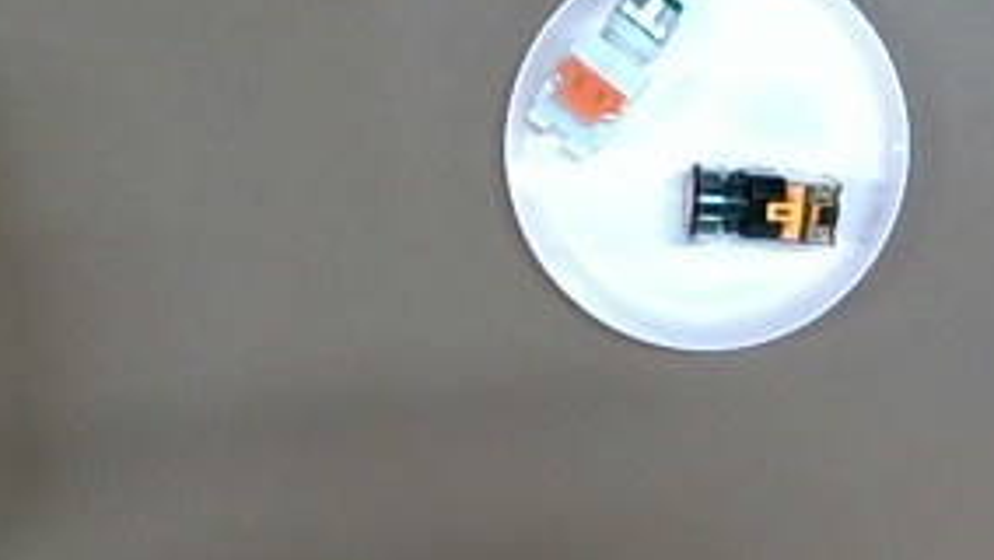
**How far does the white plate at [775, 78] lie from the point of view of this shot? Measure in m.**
The white plate at [775, 78] sits about 0.628m away.

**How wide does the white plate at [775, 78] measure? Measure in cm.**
My estimate is 18.4cm.

